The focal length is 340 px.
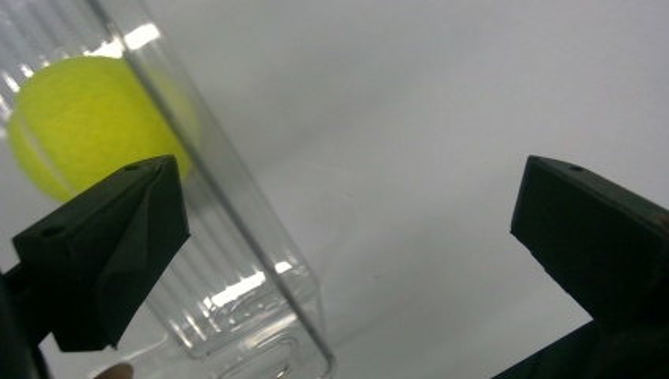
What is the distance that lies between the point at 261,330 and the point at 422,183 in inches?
5.35

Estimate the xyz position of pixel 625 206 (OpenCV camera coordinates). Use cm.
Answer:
(5.8, 0.3, 6.8)

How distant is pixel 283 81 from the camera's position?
0.19 m

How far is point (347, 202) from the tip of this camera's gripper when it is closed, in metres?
0.10

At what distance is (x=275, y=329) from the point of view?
21.6 centimetres

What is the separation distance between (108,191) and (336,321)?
18.0 cm

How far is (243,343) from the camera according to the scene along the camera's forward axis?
0.707ft

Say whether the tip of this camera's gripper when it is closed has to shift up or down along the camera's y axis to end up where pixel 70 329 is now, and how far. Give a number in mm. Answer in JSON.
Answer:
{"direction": "down", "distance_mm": 29}

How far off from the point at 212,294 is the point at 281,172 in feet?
0.28

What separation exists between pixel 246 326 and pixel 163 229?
15.4 cm

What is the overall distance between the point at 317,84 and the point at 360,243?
97mm

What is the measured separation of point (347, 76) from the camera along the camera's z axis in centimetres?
19.1

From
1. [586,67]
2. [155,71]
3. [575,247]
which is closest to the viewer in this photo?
[575,247]

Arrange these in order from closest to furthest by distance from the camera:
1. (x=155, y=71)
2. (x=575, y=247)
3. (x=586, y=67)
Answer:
(x=575, y=247)
(x=155, y=71)
(x=586, y=67)

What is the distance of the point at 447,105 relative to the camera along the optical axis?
0.20m

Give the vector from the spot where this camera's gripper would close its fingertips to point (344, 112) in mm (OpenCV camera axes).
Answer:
(1, -39, 87)

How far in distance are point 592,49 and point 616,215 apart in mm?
189

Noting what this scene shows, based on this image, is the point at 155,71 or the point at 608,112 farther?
the point at 608,112

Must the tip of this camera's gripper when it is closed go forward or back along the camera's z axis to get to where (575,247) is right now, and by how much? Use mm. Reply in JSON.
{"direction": "back", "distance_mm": 28}

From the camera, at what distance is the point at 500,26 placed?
0.20m

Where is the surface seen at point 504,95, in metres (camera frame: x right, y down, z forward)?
(0.101, -0.056, 0.203)

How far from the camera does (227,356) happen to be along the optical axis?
21.6 centimetres

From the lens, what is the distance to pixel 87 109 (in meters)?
0.12

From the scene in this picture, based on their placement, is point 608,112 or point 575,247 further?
point 608,112

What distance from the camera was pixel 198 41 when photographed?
180mm

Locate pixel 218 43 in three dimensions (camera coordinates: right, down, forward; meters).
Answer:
(-0.062, -0.078, 0.181)
